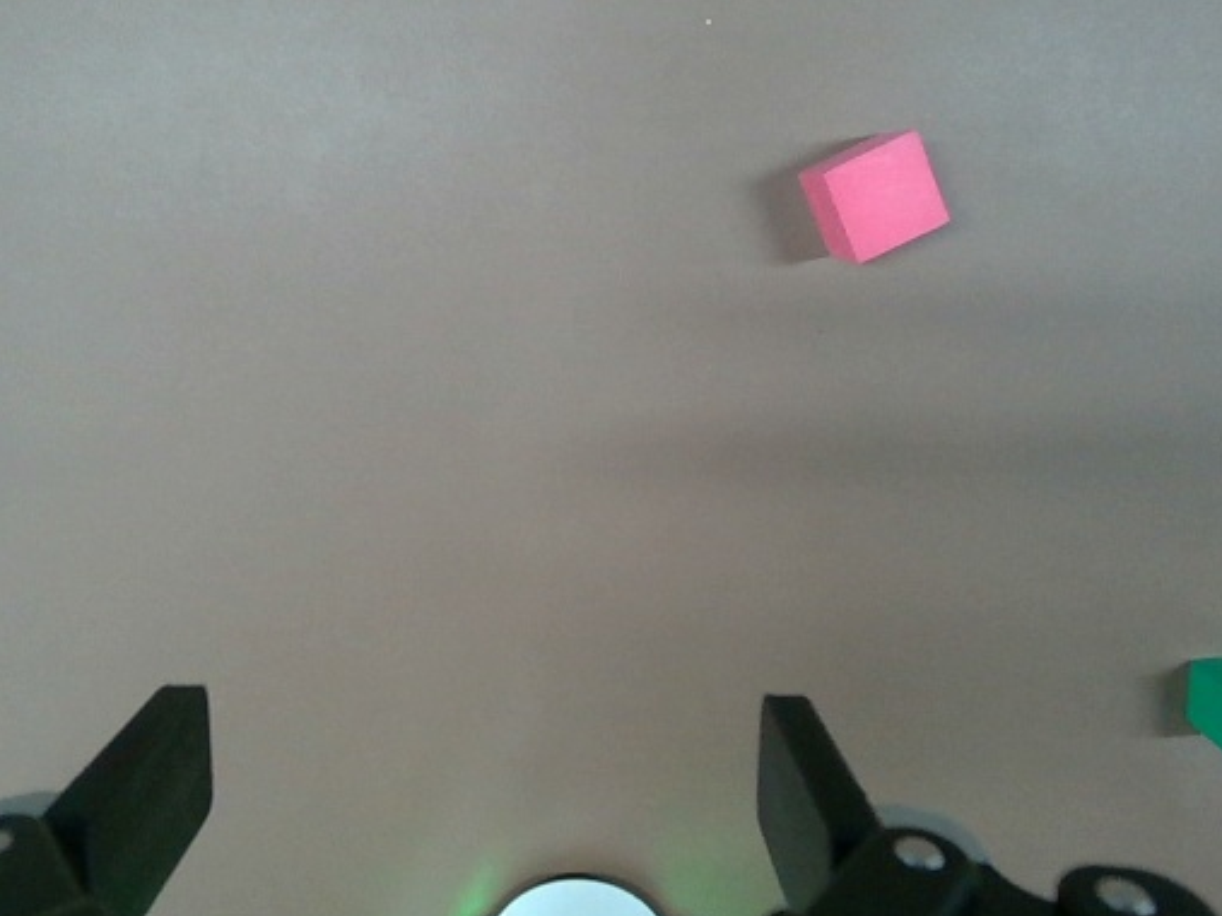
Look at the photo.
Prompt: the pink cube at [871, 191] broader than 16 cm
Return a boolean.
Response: false

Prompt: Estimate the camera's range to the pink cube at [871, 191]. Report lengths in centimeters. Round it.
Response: 55 cm

